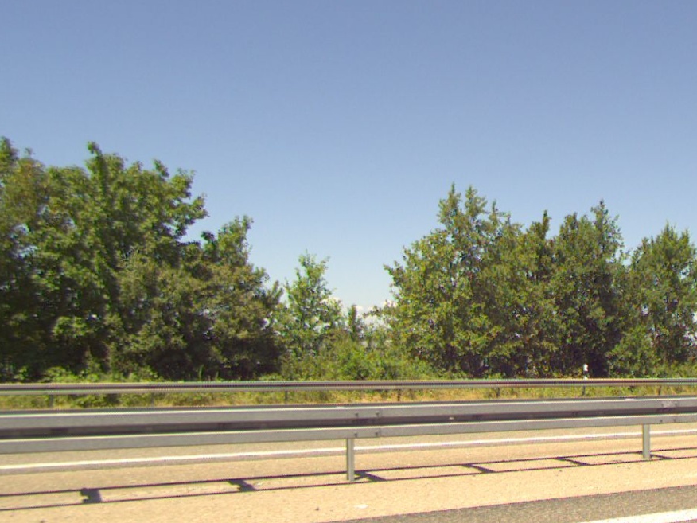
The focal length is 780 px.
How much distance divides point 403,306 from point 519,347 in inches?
240

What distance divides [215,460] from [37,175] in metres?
23.9

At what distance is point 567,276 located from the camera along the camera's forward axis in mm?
35428

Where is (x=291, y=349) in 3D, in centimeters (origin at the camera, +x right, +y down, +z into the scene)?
(-202, 314, 3002)

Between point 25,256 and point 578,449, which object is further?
point 25,256

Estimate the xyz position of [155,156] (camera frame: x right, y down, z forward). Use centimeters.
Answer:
(-654, -347, 2999)

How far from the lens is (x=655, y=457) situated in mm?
8828

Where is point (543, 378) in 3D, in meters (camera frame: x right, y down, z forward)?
(7.55, 4.33, 29.58)

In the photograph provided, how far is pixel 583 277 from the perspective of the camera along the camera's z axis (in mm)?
36063

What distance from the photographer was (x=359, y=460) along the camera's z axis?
8785 mm

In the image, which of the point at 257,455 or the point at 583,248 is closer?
the point at 257,455

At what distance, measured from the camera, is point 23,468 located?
8811 millimetres

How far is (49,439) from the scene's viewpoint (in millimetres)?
7077

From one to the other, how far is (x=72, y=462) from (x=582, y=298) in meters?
29.7

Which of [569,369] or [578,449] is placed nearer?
[578,449]

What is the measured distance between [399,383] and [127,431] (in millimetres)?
23023

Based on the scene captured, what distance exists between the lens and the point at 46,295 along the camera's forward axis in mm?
29632

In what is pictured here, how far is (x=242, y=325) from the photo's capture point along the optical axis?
29.7 meters

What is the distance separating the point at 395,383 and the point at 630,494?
23286 mm

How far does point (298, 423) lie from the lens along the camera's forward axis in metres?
7.72

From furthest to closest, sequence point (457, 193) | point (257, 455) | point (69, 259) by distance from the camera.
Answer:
point (457, 193), point (69, 259), point (257, 455)

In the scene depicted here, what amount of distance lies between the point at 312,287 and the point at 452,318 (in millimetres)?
6761

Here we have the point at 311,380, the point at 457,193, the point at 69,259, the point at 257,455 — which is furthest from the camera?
the point at 457,193
